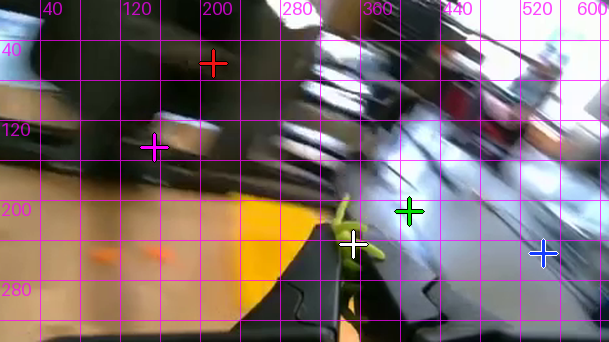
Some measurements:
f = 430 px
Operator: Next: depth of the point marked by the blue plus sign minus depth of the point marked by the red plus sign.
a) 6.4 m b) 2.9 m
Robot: b)
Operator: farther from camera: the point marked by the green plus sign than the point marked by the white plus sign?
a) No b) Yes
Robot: b)
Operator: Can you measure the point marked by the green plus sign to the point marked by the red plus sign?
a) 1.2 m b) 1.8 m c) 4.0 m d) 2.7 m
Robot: d)
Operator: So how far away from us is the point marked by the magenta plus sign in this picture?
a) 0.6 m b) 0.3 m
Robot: a)
